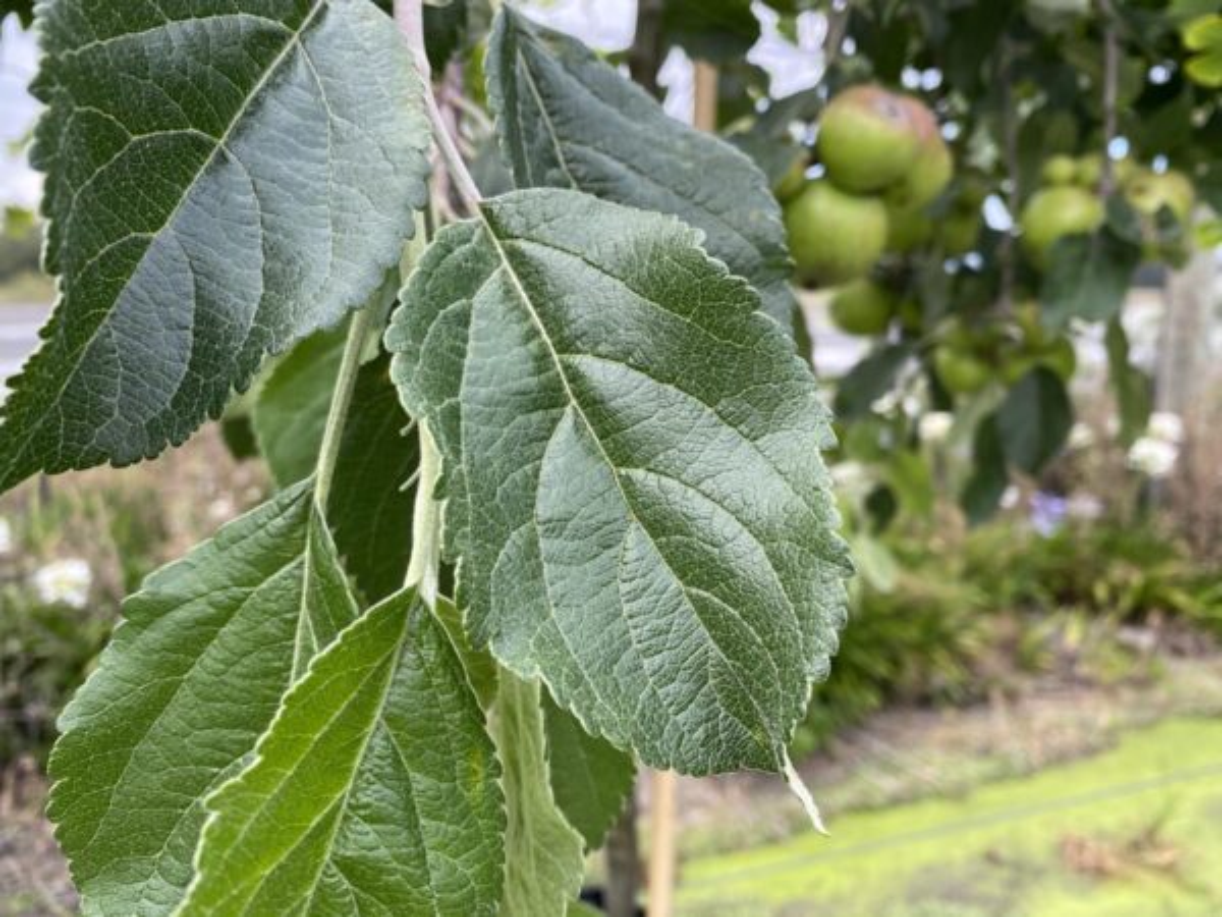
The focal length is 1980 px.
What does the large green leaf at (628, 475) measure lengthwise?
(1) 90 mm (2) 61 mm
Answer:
(1) 90 mm
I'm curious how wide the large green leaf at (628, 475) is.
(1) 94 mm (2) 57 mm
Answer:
(2) 57 mm
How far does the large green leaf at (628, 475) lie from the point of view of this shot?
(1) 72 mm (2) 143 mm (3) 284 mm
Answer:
(3) 284 mm
